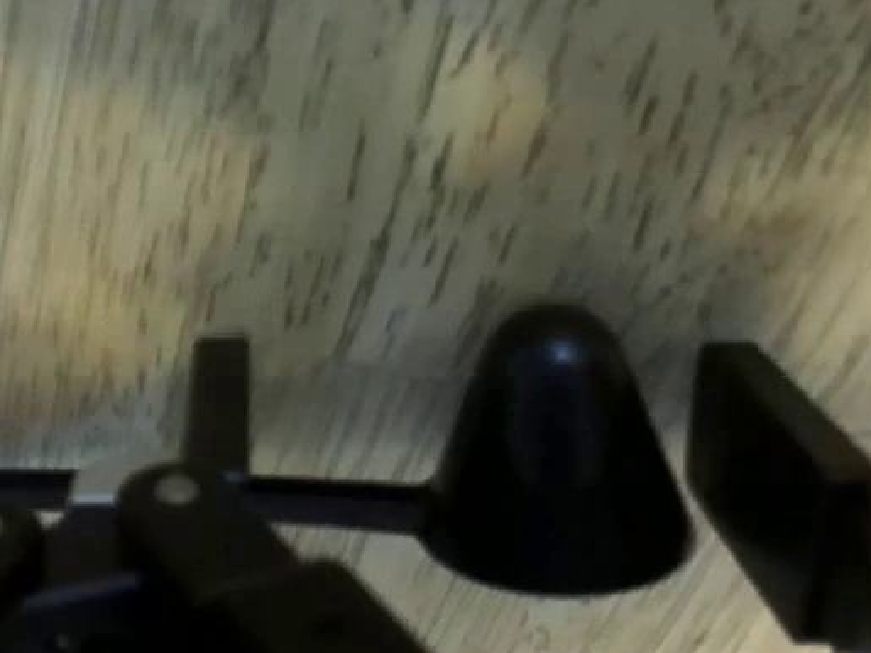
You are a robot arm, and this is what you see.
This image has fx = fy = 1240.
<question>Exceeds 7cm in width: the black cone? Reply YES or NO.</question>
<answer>NO</answer>
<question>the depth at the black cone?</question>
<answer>15.8cm</answer>
